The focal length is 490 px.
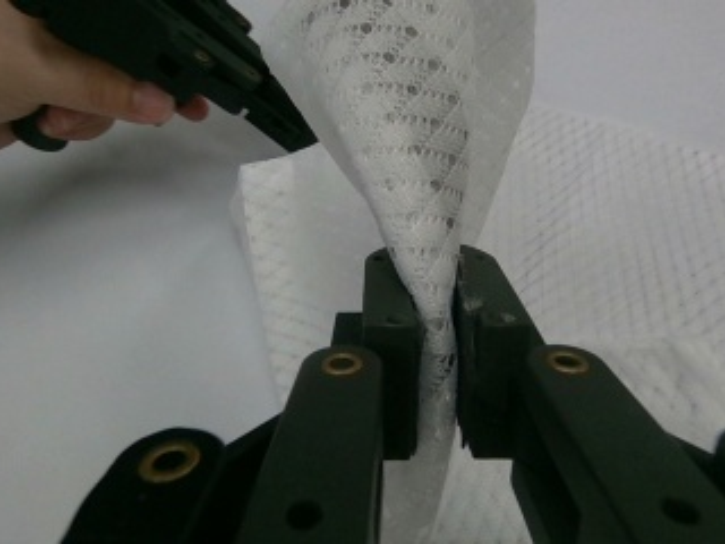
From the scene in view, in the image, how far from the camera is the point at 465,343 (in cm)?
8.2

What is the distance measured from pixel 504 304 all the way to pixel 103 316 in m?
0.21

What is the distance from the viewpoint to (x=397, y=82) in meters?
0.09

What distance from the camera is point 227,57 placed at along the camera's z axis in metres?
0.20

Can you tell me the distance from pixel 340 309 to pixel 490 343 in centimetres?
13.3

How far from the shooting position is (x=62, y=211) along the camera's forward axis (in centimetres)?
28.3

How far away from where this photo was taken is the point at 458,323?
87mm

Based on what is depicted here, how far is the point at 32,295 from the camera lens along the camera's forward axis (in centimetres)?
25.3

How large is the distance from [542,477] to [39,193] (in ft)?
1.05

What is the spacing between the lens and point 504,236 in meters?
0.21

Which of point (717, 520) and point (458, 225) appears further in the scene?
point (458, 225)

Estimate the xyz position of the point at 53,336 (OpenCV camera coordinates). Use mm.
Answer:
(-142, 30, 236)

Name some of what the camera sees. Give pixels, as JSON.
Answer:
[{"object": "white mesh cloth", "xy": [418, 125]}]

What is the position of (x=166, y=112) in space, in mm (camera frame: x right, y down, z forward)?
(-78, -64, 202)

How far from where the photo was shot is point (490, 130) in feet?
0.42

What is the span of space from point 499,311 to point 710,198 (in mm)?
169

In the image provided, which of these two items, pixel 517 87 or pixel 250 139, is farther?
pixel 250 139

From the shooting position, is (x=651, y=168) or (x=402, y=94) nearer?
(x=402, y=94)
